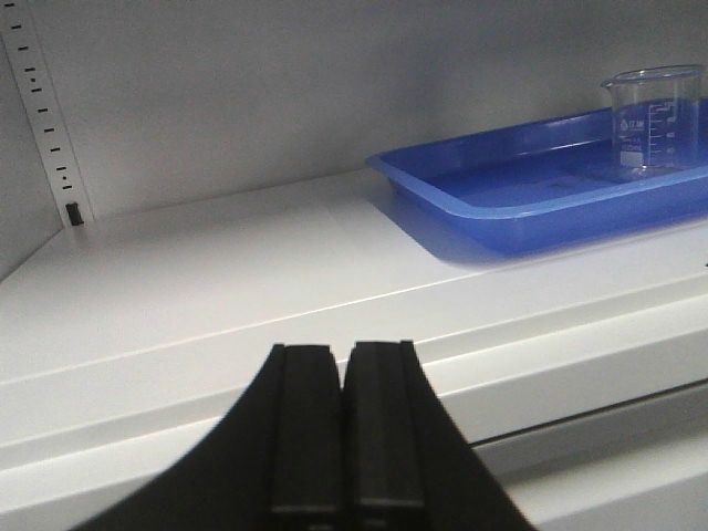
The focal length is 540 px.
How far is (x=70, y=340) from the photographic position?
302 mm

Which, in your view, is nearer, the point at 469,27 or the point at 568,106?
the point at 469,27

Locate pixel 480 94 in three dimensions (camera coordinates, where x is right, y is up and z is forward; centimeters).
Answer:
(16.4, 17.1, 64.5)

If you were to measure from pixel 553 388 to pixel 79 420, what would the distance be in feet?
0.629

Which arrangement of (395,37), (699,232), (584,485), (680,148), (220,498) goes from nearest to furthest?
(220,498), (584,485), (699,232), (680,148), (395,37)

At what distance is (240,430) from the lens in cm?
8.2

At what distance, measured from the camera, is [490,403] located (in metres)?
0.211

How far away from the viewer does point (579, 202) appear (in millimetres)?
284

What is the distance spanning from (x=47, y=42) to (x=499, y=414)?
21.37 inches

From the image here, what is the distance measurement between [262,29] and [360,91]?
12.3cm

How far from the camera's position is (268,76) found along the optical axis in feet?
1.940

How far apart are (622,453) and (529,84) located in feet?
1.683

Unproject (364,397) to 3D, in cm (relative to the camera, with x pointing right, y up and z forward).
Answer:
(0.4, -2.6, 9.2)

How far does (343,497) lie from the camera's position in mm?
74

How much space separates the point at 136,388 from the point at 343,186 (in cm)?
35.6

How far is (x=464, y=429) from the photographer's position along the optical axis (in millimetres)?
213

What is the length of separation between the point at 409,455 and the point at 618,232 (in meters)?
0.275

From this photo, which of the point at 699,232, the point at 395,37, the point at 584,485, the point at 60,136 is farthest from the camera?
the point at 395,37

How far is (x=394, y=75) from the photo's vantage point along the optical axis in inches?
24.34

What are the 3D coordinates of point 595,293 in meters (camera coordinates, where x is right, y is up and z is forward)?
(0.119, -0.025, 0.258)

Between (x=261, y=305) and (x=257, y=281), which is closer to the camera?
(x=261, y=305)

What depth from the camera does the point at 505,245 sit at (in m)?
0.299

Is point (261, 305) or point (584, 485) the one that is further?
point (261, 305)
